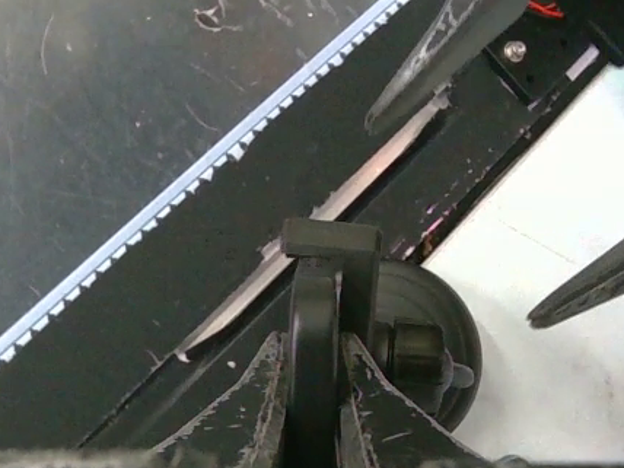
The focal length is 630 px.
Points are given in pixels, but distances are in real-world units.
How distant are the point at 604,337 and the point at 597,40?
27.3 centimetres

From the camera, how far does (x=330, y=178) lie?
1.252 ft

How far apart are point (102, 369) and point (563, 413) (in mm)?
290

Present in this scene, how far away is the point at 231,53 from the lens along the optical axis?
37.8 centimetres

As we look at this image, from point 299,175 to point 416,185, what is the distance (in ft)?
0.252

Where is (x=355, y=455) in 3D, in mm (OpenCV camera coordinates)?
(5, 27, 76)

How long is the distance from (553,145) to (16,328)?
35.5 cm

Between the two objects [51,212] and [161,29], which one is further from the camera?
[161,29]

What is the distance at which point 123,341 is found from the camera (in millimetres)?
338

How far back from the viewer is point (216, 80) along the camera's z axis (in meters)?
0.373

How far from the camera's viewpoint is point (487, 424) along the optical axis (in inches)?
15.34

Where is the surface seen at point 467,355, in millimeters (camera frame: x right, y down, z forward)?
(85, 66, 340)

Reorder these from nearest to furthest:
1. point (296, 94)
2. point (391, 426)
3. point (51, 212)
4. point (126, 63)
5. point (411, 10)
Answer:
point (391, 426) → point (51, 212) → point (126, 63) → point (296, 94) → point (411, 10)

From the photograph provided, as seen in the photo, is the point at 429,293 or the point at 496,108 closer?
the point at 429,293

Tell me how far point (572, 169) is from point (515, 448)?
0.192 m

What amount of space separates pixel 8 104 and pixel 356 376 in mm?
304

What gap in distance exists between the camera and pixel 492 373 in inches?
15.58

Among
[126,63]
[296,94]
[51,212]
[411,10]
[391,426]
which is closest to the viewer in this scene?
[391,426]

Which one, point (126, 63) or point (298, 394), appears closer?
point (298, 394)

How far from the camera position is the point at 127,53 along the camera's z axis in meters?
0.362

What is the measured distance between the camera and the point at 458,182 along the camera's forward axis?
0.407 meters

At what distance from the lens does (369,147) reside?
0.391 meters

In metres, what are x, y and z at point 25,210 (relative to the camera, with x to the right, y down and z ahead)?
(-0.153, -0.012, 0.336)
